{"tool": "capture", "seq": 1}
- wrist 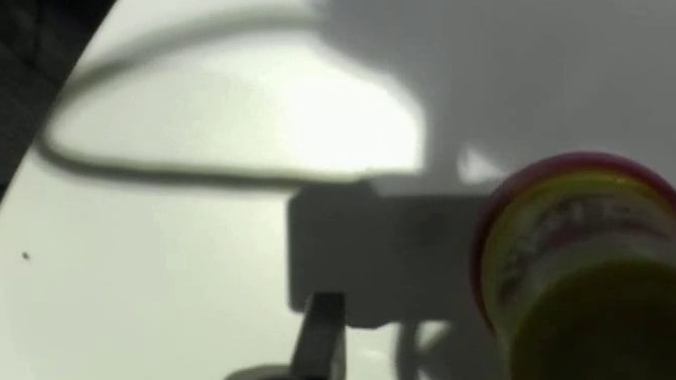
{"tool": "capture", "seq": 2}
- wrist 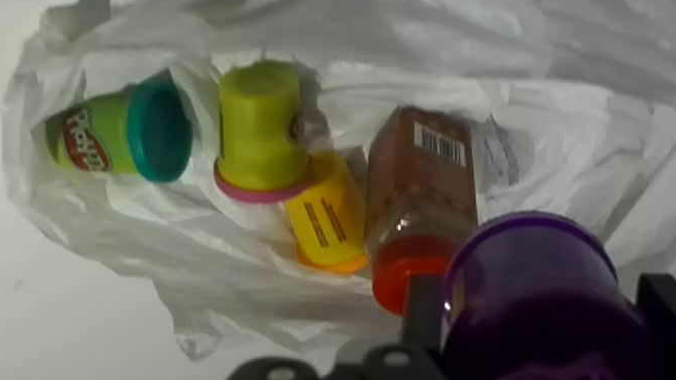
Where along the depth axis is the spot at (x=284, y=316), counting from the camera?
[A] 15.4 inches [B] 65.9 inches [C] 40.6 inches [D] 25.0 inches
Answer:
A
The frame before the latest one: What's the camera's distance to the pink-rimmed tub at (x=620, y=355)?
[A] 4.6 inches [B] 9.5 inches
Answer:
A
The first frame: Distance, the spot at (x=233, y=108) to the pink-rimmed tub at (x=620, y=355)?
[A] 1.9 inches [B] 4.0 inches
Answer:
B
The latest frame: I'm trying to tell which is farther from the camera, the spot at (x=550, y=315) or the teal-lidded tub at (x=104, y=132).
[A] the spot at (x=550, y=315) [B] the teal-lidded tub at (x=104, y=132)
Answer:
B
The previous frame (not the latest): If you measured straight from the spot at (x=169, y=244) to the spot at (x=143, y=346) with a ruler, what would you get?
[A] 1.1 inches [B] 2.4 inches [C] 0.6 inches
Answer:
A
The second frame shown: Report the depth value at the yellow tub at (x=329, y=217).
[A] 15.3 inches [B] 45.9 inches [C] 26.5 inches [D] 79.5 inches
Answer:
A
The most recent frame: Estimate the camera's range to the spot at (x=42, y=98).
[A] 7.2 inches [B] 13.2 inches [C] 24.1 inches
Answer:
B
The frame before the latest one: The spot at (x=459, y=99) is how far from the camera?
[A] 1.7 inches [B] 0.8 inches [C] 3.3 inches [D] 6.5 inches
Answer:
D
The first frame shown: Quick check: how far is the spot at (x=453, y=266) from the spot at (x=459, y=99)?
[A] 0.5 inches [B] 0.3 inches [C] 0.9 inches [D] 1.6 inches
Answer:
D
